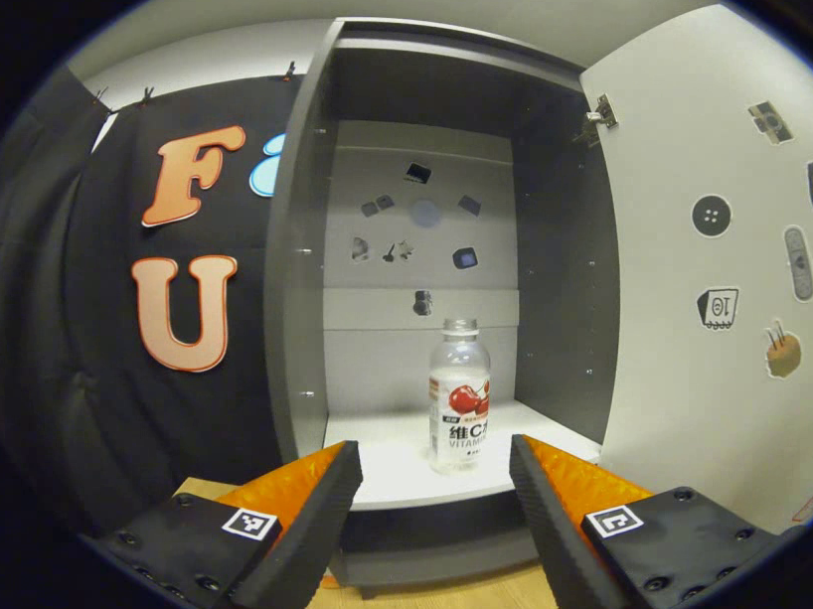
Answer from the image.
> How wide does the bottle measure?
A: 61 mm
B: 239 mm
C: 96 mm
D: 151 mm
A
